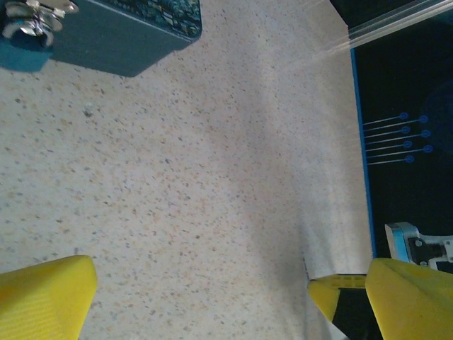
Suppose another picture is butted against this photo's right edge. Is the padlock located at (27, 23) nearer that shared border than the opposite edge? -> no
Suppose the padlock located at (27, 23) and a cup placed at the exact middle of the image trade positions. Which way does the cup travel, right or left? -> left
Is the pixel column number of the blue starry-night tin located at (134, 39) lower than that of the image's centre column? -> yes
